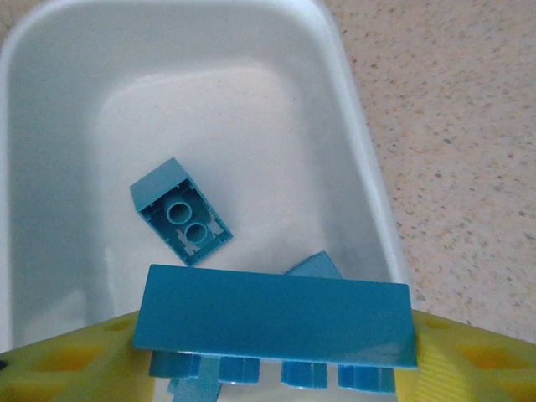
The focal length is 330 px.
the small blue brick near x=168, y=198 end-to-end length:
2.3 inches
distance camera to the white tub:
8.5 inches
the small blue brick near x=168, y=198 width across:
1.2 inches
